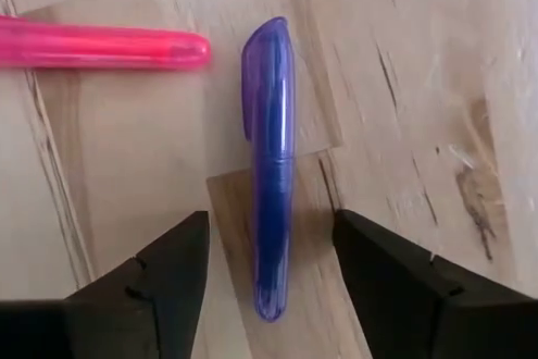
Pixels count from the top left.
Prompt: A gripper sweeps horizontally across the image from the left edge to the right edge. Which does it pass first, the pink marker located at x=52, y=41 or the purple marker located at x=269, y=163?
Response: the pink marker

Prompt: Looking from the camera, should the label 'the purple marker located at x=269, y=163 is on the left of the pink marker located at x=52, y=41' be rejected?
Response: yes

